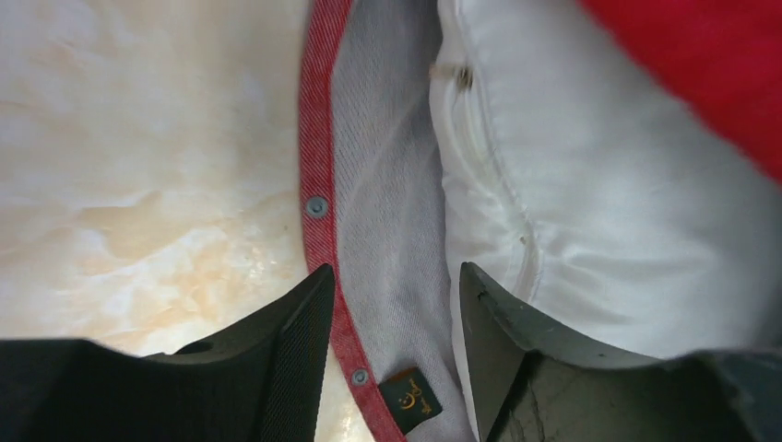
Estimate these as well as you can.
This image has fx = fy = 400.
Which side of the frame should the arm head for if it wants to touch the white pillow at <614, 214>: right or left? Answer: Right
Would the test x > width / 2 evaluate to true for the white pillow at <614, 214>? Answer: Yes
